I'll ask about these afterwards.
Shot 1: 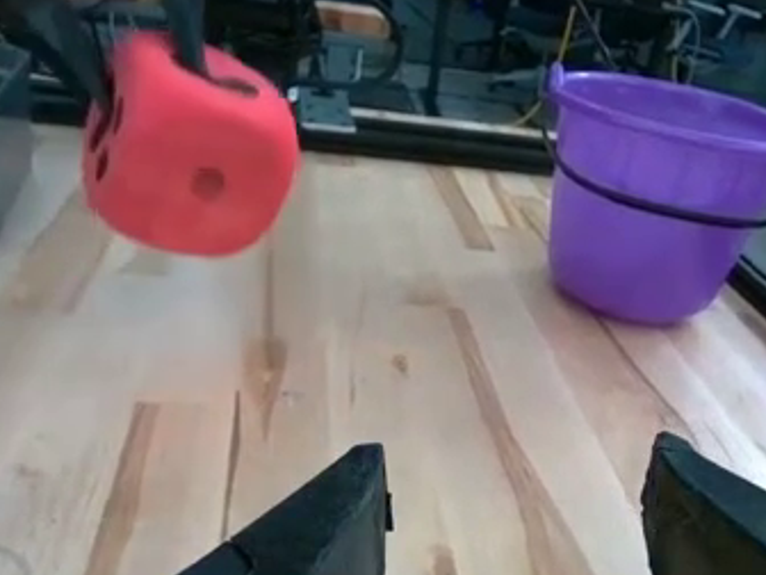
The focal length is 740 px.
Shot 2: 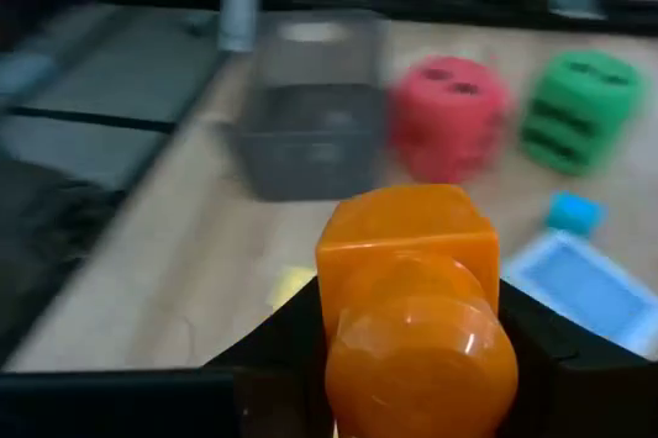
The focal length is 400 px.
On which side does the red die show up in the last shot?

right

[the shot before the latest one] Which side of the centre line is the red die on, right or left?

left

